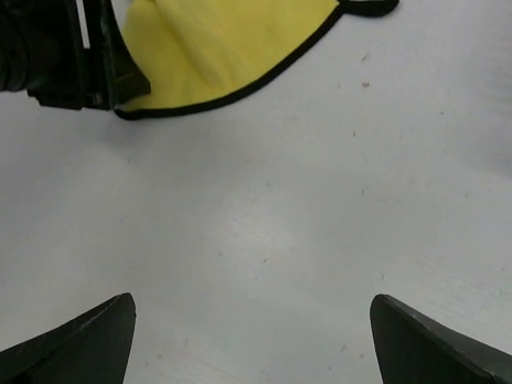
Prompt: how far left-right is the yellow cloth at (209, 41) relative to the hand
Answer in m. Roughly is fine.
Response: 0.05 left

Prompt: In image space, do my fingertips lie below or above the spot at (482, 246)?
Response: below

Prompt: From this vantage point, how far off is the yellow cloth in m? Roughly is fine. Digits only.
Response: 0.43

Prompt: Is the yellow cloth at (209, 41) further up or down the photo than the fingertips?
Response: up

